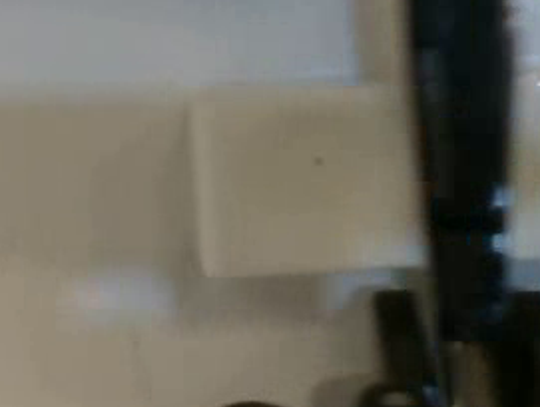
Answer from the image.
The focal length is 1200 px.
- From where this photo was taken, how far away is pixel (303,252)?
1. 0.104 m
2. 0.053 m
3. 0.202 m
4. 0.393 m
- 3
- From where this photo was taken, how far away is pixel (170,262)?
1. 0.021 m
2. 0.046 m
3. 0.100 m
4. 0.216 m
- 4
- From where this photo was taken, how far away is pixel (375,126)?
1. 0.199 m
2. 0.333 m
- 1
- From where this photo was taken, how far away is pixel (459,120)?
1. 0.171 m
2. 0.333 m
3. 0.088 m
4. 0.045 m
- 1
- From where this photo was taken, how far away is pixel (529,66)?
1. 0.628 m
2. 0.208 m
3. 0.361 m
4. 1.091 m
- 2
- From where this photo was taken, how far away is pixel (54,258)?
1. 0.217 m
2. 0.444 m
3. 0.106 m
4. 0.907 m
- 1
